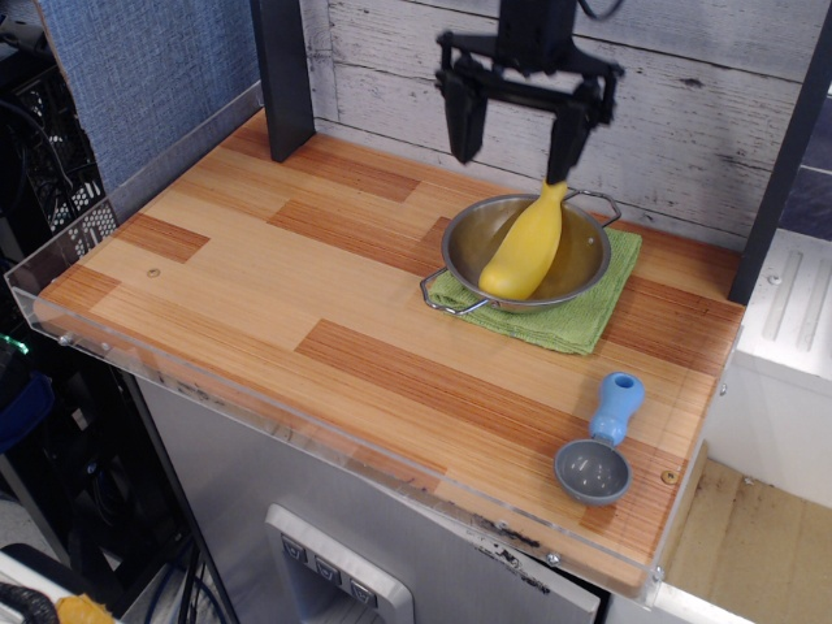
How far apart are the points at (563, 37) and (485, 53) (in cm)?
4.3
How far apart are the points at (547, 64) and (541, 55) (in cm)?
0.7
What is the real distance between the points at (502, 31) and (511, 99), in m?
0.039
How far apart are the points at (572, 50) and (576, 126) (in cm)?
4.4
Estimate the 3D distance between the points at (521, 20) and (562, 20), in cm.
2.6
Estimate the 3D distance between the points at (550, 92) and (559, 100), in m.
0.008
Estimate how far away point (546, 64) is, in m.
0.403
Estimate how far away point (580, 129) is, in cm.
40.9
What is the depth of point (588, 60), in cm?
40.8
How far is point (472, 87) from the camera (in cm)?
43.0
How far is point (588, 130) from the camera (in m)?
0.433
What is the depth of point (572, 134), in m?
0.412
